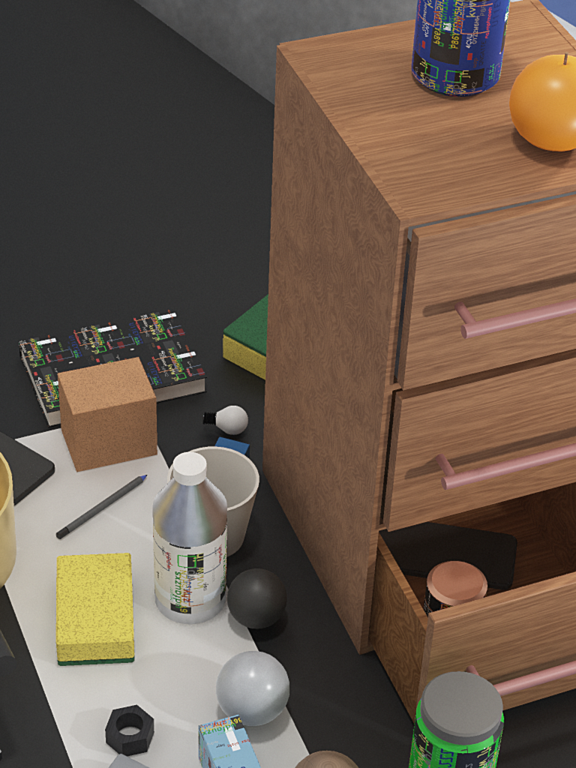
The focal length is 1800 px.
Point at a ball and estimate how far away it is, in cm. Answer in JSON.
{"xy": [256, 598], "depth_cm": 167.2}
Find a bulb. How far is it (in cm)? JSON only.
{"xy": [228, 419], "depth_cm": 188.5}
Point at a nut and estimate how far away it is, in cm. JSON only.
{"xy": [130, 720], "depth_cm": 161.3}
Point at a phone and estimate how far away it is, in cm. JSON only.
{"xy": [453, 545], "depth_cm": 177.3}
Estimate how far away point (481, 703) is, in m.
1.481
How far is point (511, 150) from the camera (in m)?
1.423
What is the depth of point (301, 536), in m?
1.784
